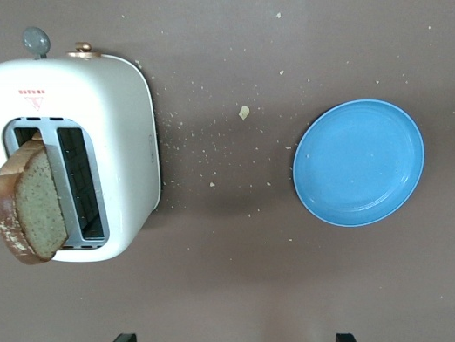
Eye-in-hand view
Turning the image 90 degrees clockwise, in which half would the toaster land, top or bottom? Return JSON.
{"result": "top"}

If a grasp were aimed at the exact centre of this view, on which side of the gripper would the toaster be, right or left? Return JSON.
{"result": "left"}

